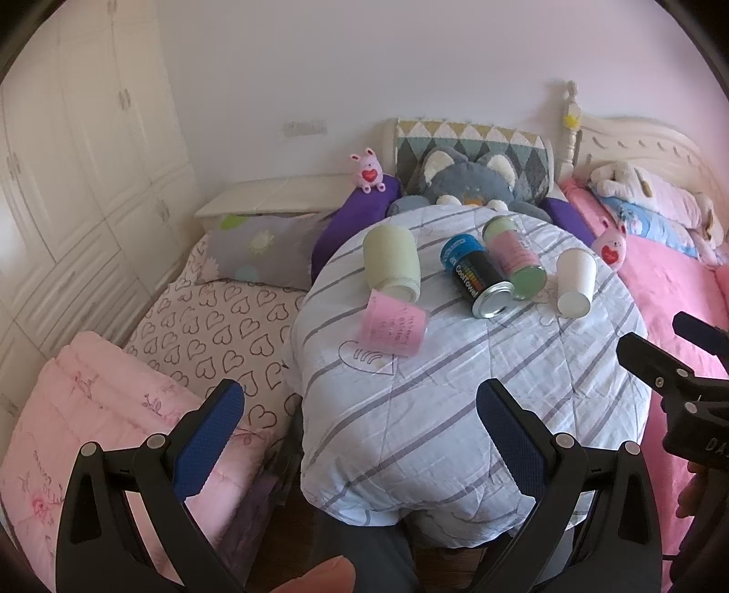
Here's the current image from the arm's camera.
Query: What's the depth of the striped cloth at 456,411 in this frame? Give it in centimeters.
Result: 26.0 centimeters.
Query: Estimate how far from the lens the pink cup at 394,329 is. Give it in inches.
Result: 11.3 inches.
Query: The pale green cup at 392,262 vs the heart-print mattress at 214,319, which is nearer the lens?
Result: The pale green cup.
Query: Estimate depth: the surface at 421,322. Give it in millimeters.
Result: 289 millimeters.
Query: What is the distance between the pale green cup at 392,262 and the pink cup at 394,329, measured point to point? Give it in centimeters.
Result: 9.7 centimeters.
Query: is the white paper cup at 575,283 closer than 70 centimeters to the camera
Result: Yep.
